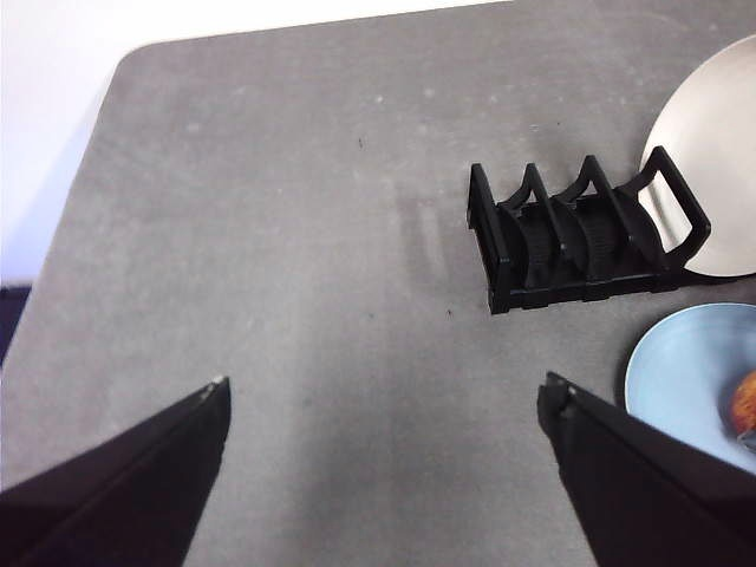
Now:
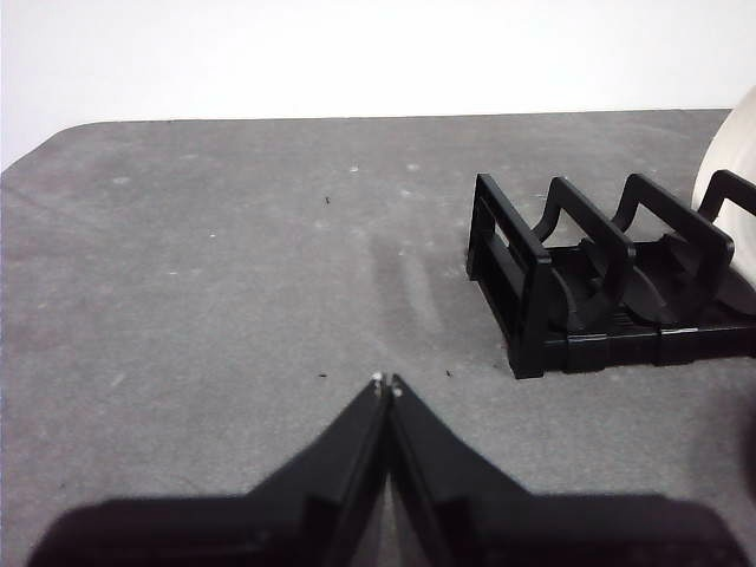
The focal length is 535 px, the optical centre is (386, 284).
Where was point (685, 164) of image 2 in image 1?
[671, 74]
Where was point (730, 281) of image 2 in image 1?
[650, 233]
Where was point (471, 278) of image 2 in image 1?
[470, 227]
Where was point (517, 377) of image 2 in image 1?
[492, 313]
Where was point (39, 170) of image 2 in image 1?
[124, 117]
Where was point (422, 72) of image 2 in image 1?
out of view
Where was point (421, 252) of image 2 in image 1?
[434, 202]
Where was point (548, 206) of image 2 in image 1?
[525, 179]
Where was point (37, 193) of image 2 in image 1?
[134, 147]
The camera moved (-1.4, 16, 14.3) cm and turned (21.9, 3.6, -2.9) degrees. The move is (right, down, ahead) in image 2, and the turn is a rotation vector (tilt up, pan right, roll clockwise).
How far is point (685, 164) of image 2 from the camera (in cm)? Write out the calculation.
In image 1: (671, 74)
Lens distortion: small
With the camera's turn undone = (671, 74) rotated by (-21.9, -3.6, 2.9) degrees = (617, 303)
Disparity in y = 303 - 164 = 139 px
Pixels from centre = 303 - 284 = 19 px
Depth = (focal length * move down - pixels from centre * move ahead) / disparity = (535 * 16 - 19 * 14.3) / 139 = (8560 - 271.7) / 139 = 8288.3 / 139 = 59.6 cm
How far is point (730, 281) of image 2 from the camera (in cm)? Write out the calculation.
In image 1: (650, 233)
Lens distortion: small
With the camera's turn undone = (650, 233) rotated by (-21.9, -3.6, 2.9) degrees = (616, 454)
Disparity in y = 454 - 281 = 173 px
Pixels from centre = 454 - 284 = 170 px
Depth = (focal length * move down - pixels from centre * move ahead) / disparity = (535 * 16 - 170 * 14.3) / 173 = (8560 - 2431) / 173 = 6129 / 173 = 35.4 cm
